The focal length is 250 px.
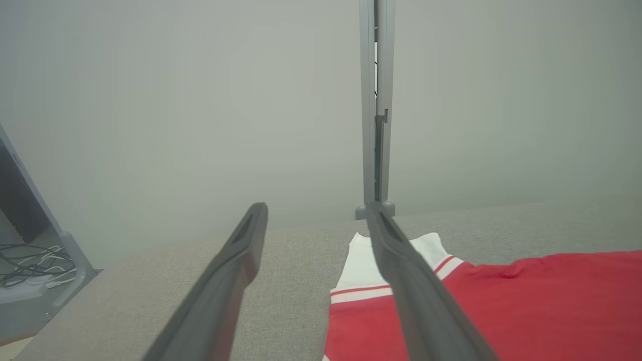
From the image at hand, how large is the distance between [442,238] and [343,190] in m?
0.368

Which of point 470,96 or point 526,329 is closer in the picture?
point 526,329

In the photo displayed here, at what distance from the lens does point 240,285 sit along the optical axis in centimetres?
7.6

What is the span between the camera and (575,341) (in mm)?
204

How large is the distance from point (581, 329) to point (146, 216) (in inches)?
36.63

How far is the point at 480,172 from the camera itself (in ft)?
2.245

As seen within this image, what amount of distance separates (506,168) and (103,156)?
1.120 meters

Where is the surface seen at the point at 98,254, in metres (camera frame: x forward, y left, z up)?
(0.789, 0.747, -0.215)

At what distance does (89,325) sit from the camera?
282 mm

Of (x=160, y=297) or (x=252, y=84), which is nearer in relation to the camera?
(x=160, y=297)

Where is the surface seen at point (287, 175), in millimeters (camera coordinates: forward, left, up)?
(680, 96, 42)

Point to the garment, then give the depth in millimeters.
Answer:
(501, 306), 244 millimeters

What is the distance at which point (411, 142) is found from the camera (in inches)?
25.70

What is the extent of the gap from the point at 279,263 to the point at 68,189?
2.547ft

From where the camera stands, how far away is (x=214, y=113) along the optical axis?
608mm

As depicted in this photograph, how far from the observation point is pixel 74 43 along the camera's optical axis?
1.751ft

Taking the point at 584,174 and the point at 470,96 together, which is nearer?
the point at 470,96

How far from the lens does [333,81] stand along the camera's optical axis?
583 mm
